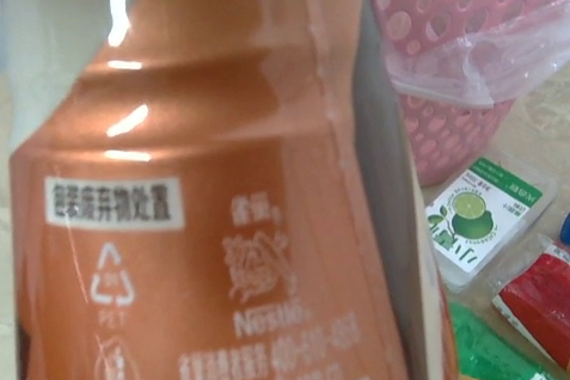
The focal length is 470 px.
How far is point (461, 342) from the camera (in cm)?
28.2
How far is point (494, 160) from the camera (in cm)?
40.9
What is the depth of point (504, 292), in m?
0.294
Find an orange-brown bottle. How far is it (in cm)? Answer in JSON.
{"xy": [212, 356], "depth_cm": 4.6}
